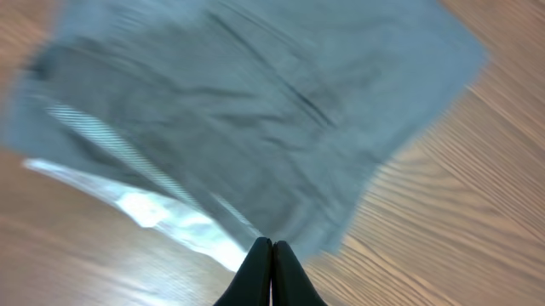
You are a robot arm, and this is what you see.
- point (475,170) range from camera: 321 mm.
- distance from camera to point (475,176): 322 mm.
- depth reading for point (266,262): 78 mm.
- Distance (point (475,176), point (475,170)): 7 mm.
